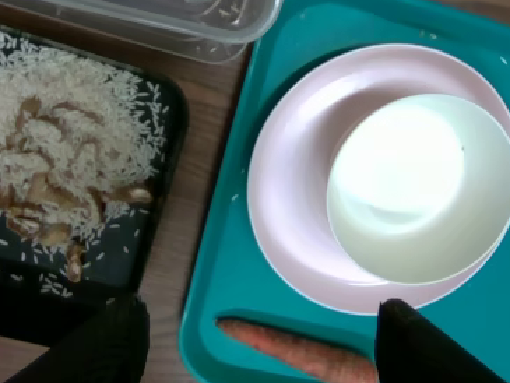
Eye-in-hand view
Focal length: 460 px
Prompt: If you pull the carrot at (333,364) toward the centre of the photo, on which side of it are you, left or right?
Response: left

Prompt: To spot the carrot at (333,364) near the beginning of an edge-to-edge sweep of the photo, should the sweep begin at the left or right edge?
Response: right

Prompt: To set a cup down as far from the pale round plate at (379,73) as possible, which side of the image should it go on, left or right?
Response: left

